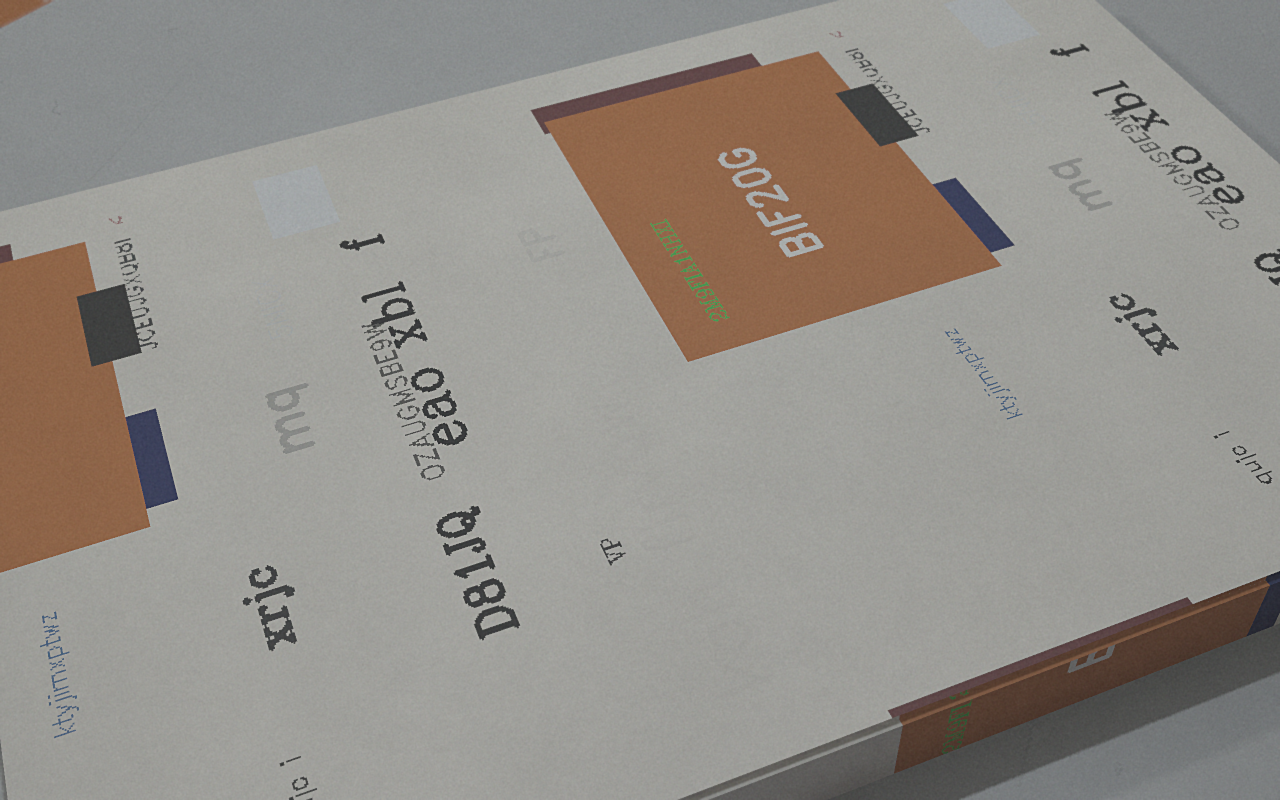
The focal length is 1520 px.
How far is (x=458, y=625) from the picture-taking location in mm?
209

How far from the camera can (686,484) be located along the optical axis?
0.23 meters

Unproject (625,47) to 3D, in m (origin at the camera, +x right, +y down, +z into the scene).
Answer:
(-0.003, -0.076, 0.327)

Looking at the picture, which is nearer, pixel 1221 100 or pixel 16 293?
pixel 16 293

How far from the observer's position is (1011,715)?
0.683ft

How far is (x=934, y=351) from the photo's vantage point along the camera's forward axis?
24.3 centimetres

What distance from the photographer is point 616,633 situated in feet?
0.68

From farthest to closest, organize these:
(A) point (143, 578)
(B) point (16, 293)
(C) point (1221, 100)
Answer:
(C) point (1221, 100) > (B) point (16, 293) > (A) point (143, 578)

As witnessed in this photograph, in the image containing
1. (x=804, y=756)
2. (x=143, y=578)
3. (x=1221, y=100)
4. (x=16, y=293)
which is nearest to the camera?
(x=804, y=756)

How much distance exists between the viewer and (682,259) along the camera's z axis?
0.26m

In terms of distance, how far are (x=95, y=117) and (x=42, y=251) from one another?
0.06m

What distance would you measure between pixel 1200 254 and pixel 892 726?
10.9 cm

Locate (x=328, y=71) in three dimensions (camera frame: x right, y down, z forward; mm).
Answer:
(-66, -70, 324)

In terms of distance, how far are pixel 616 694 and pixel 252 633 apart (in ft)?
0.17

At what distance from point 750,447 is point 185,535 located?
8.4cm

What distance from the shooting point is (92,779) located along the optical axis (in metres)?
0.19

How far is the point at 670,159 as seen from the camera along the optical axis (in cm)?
27.8

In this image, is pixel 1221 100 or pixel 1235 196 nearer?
pixel 1235 196

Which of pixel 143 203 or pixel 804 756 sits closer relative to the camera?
pixel 804 756

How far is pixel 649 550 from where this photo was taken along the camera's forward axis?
0.22 meters

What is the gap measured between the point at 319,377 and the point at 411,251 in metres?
0.03

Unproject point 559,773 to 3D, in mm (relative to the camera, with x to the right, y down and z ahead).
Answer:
(-10, 47, 193)

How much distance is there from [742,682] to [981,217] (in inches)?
4.10
